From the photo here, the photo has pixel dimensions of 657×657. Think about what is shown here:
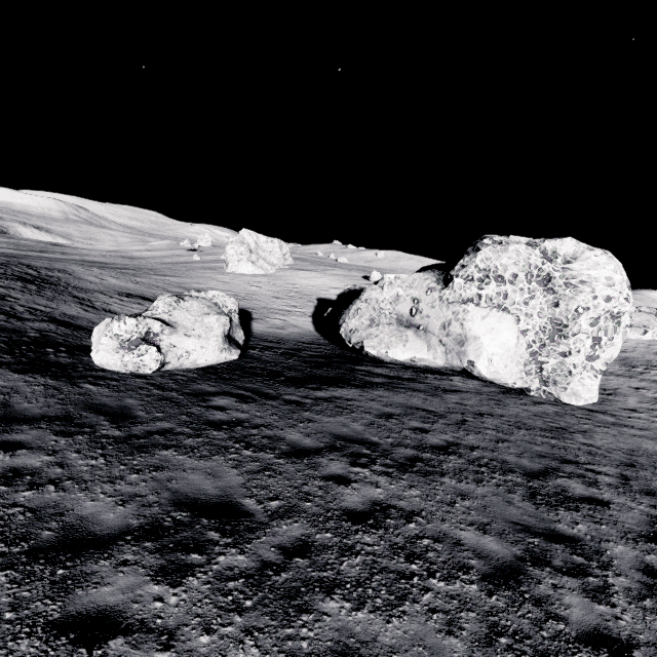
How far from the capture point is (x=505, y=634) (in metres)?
3.88

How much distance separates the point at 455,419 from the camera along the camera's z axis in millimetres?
11133

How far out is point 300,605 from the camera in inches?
149

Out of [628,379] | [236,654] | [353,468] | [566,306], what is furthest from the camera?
[628,379]

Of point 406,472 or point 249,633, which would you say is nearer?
point 249,633

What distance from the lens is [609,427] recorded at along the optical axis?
41.2ft

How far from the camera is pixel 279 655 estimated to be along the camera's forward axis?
3242mm

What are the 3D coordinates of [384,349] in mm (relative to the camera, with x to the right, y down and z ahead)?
(2975, 1119, 17469)

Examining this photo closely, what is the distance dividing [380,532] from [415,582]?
91 centimetres

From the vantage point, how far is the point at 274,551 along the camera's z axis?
4.47m

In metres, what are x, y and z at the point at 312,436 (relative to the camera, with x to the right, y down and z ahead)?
(-0.39, 2.69, 8.15)

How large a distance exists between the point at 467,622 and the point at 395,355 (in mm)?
13622

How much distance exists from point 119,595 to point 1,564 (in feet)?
4.59

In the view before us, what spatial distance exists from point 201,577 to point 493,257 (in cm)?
1564

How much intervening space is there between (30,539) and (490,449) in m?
9.66

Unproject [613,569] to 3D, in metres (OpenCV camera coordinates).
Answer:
(4.58, 3.87, 5.29)

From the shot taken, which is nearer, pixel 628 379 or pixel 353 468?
pixel 353 468

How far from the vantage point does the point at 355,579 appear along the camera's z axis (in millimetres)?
4270

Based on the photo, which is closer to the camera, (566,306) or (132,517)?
(132,517)

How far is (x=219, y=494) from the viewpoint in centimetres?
542

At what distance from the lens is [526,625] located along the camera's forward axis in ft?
13.3

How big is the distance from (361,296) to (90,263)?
167ft

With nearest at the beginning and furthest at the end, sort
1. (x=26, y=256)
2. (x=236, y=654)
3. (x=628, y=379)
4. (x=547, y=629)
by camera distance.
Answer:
(x=236, y=654) < (x=547, y=629) < (x=628, y=379) < (x=26, y=256)
